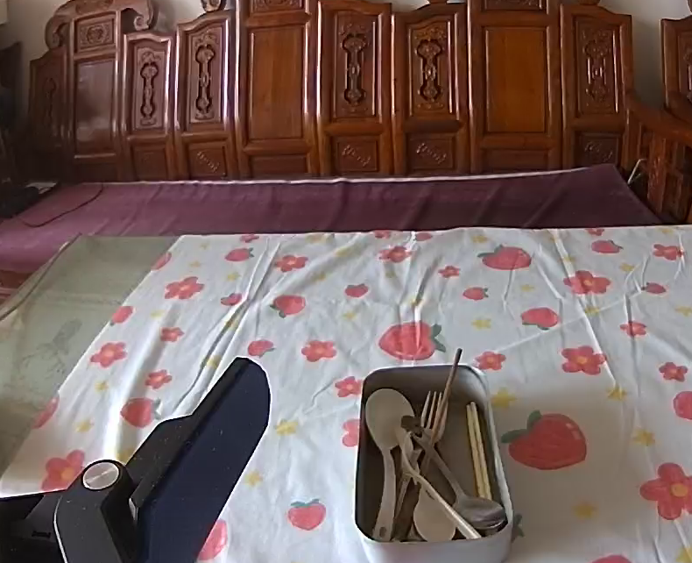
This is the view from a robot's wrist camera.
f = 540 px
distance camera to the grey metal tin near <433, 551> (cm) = 37
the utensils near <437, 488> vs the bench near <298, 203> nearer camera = utensils
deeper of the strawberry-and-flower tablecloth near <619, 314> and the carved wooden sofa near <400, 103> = carved wooden sofa
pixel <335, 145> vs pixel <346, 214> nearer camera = pixel <346, 214>
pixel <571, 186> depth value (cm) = 130
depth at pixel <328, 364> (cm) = 65
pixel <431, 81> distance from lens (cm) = 144
